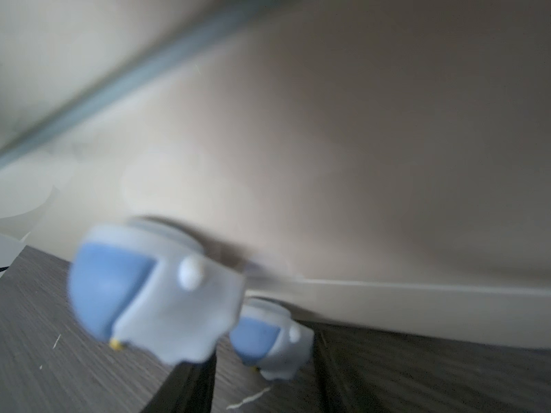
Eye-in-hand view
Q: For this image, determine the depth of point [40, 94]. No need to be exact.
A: 4 centimetres
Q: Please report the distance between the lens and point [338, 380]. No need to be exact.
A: 7 centimetres
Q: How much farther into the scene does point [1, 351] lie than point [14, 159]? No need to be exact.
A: 16 centimetres
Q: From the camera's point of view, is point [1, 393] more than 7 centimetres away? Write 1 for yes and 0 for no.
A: 1
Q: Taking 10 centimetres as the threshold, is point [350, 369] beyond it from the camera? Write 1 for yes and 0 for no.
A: 0
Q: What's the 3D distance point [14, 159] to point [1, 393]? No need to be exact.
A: 26 centimetres
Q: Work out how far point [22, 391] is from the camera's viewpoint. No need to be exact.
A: 17 centimetres
